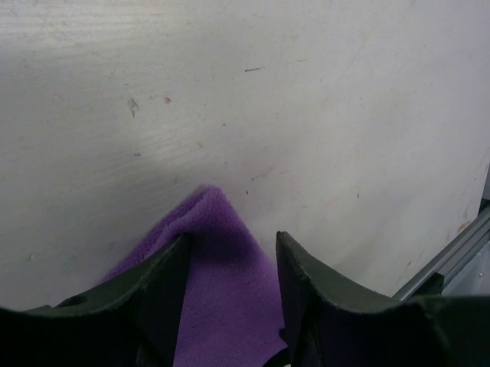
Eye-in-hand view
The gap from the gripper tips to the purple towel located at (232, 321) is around 3 inches.
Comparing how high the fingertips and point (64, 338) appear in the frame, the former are higher.
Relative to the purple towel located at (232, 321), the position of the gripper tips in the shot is higher.
